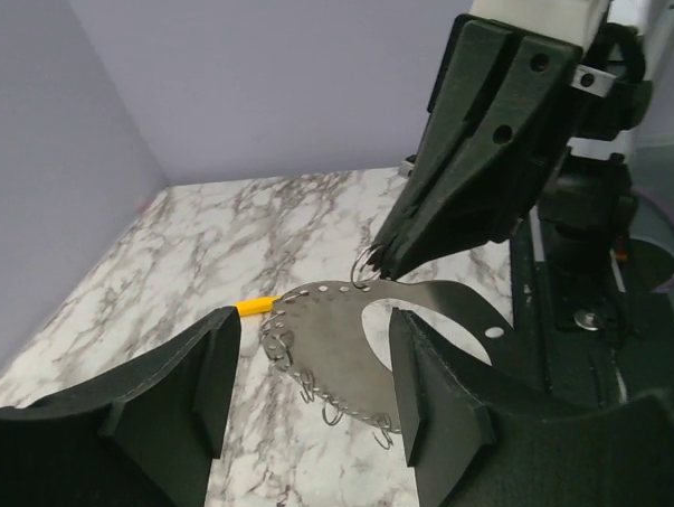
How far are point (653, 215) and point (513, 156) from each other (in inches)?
18.86

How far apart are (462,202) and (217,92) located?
72.9cm

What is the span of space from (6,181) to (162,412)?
29.91 inches

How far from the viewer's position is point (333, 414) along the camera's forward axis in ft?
1.499

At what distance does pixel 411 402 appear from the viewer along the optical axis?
11.1 cm

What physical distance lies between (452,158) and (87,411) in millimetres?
183

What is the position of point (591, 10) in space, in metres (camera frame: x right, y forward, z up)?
(0.113, 0.196, 0.108)

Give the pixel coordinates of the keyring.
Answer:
(360, 284)

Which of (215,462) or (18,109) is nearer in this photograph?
(215,462)

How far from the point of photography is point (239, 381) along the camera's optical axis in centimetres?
51.8

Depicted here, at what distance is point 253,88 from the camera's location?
80.3 cm

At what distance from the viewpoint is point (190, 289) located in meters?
0.676

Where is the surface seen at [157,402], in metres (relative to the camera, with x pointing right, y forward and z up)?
(-0.033, 0.080, -0.028)

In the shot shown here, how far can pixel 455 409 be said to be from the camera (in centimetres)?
7.4

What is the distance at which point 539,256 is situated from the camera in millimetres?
557

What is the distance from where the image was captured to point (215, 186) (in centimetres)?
92.0

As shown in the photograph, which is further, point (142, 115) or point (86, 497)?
point (142, 115)

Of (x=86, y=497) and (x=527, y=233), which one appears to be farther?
(x=527, y=233)
